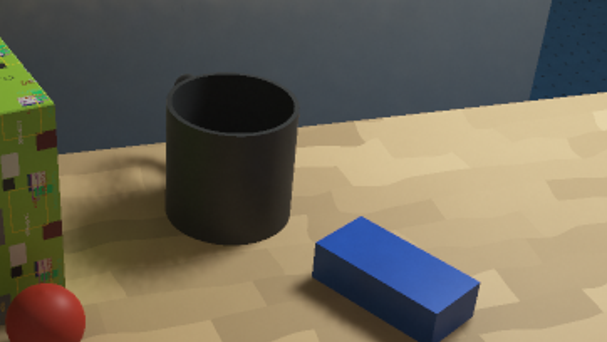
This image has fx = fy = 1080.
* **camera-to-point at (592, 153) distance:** 789 millimeters.
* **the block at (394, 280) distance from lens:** 597 millimeters.
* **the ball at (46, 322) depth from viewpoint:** 532 millimeters.
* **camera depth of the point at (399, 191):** 722 millimeters.
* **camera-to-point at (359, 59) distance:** 1019 millimeters.
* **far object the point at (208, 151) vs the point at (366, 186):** The point at (366, 186).
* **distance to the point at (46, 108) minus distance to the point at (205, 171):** -105 millimeters.
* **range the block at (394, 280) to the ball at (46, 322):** 189 millimeters.
